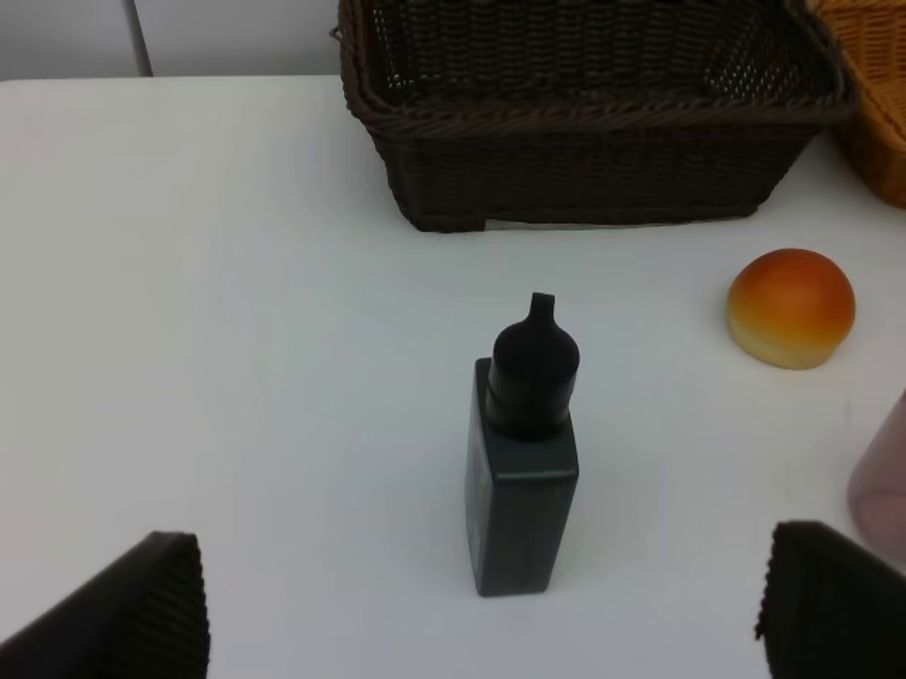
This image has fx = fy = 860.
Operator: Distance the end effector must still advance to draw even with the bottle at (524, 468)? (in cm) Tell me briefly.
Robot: 15.1 centimeters more.
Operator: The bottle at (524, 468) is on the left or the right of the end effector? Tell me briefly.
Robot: Right, as far as I can tell.
